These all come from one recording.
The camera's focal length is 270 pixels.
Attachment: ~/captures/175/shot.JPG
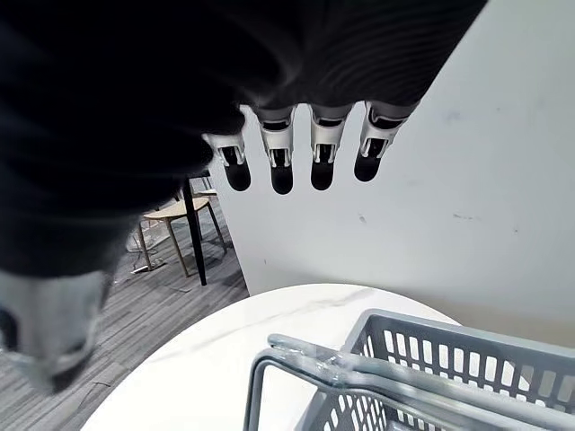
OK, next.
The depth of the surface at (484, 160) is 0.437 meters.
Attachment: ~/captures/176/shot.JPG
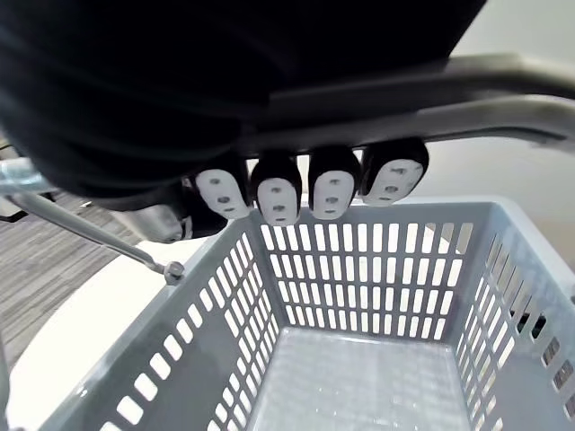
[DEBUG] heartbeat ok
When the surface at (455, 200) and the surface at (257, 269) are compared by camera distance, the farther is the surface at (257, 269).
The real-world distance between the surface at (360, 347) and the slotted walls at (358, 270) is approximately 0.094 meters.
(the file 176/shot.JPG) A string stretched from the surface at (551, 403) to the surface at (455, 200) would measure 0.153 meters.
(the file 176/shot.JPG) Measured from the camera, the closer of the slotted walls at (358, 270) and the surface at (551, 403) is the surface at (551, 403).
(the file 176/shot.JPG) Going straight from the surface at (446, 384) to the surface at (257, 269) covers 0.239 meters.
